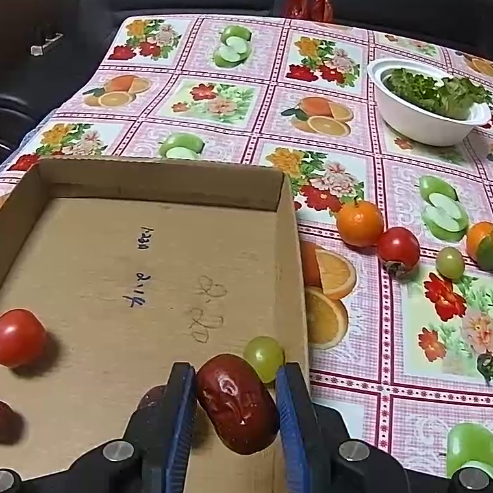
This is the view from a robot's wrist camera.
- Suppose the frame were flipped horizontally; would the red date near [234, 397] then be leftward of the red cherry tomato near [14, 342]?
= yes
- If a person looks straight into the lens, is the red cherry tomato near [14, 342] on their right side relative to the red date?
= yes
- Of the statements the green grape near [263, 354] is nearer or the red date is nearer, regarding closeness to the lens, which one is an error?
= the green grape is nearer
